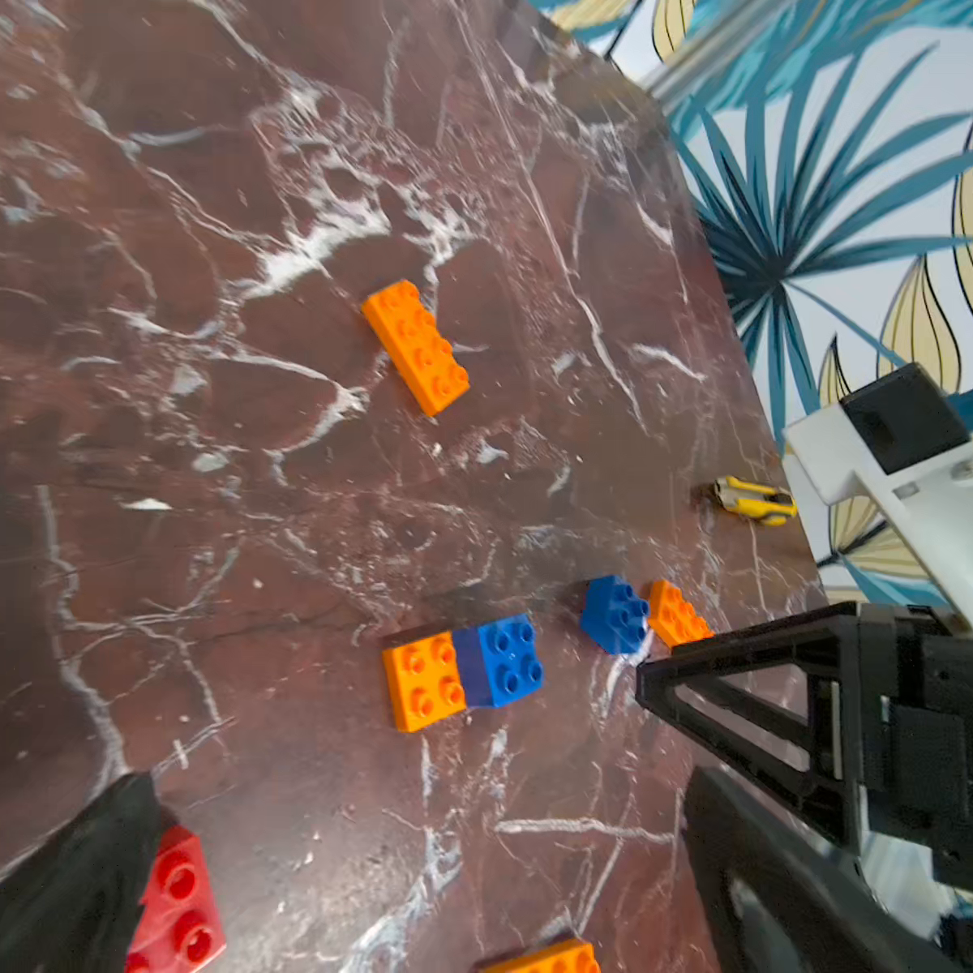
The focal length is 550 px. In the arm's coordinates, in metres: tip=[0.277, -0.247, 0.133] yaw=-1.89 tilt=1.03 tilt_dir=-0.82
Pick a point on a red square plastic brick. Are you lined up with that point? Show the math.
Red square plastic brick: pixel (180, 937)
Going straight down, the gripper lands at: (194, 759)
Error right in the picture ≈ -0.005 m
Error up in the picture ≈ -0.040 m
Picture right, in the arm's axes = (cos(yaw), sin(yaw)) = (cos(-1.89), sin(-1.89)) = (-0.314, -0.949)
Picture up, in the arm's axes = (-sin(yaw), cos(yaw)) = (0.949, -0.314)
Move = error right × picture right + error up × picture up = -0.005 × (-0.314, -0.949) + (-0.040) × (0.949, -0.314) = (-0.036, 0.017) m
Goal = tip + move = (0.277, -0.247) + (-0.036, 0.017) = (0.241, -0.230) m
Distance to move = √((-0.036)² + 0.017²) = 0.040 m
Lined up (within 0.02 m)? 0.040 ≥ 0.02, so no
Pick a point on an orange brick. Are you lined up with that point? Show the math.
Orange brick: pixel (401, 322)
Going straight down, the gripper lands at: (194, 759)
Error right in the picture ≈ 0.070 m
Error up in the picture ≈ 0.186 m
Picture right, in the arm's axes = (cos(yaw), sin(yaw)) = (cos(-1.89), sin(-1.89)) = (-0.314, -0.949)
Picture up, in the arm's axes = (-sin(yaw), cos(yaw)) = (0.949, -0.314)
Move = error right × picture right + error up × picture up = 0.070 × (-0.314, -0.949) + 0.186 × (0.949, -0.314) = (0.155, -0.125) m
Goal = tip + move = (0.277, -0.247) + (0.155, -0.125) = (0.432, -0.372) m
Distance to move = √(0.155² + (-0.125)²) = 0.199 m
Lined up (within 0.02 m)? 0.199 ≥ 0.02, so no
